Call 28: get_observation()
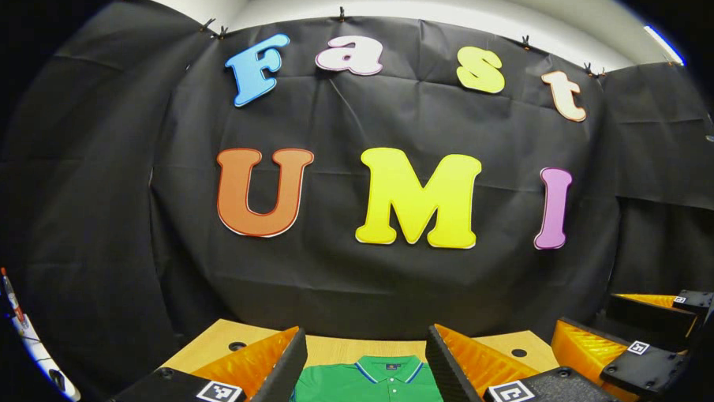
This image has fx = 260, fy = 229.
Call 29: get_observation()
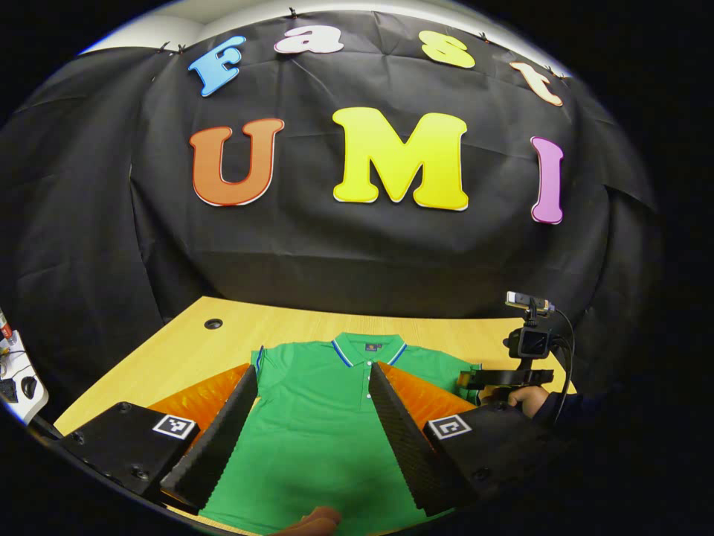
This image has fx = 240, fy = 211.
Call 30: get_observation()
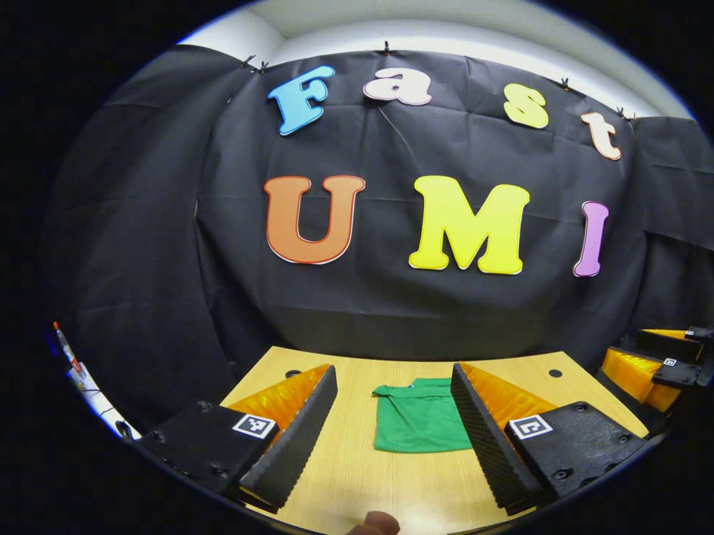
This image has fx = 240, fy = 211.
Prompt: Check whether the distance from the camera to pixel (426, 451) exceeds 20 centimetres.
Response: Yes

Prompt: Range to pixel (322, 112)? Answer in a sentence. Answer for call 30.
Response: The z-distance from the camera to pixel (322, 112) is 62.2 centimetres.

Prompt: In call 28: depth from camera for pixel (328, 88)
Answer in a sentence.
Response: From the lens, pixel (328, 88) is about 71.2 centimetres away.

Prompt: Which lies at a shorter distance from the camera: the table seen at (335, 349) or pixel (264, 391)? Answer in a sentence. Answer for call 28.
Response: The table seen at (335, 349) and pixel (264, 391) differ in depth, and the closer of them is pixel (264, 391).

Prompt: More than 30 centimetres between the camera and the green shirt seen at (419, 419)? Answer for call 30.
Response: Yes

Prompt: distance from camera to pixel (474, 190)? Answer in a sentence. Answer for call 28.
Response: The depth at pixel (474, 190) is 66.2 centimetres.

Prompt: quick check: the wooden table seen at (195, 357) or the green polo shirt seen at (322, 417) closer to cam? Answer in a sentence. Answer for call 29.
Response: Between the wooden table seen at (195, 357) and the green polo shirt seen at (322, 417), the one more in the foreground is the green polo shirt.

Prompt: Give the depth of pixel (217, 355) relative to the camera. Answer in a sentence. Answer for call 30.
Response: From where the picture was taken, pixel (217, 355) is about 71.6 centimetres away.

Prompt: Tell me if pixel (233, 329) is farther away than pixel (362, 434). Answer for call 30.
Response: Yes

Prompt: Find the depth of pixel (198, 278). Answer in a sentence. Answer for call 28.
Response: Pixel (198, 278) has a depth from the camera of 65.6 centimetres.

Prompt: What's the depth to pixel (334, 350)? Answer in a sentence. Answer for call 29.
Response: The depth at pixel (334, 350) is 49.3 centimetres.

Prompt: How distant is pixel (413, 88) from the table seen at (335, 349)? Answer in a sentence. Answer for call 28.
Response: The distance of the table seen at (335, 349) from pixel (413, 88) is about 88.4 centimetres.

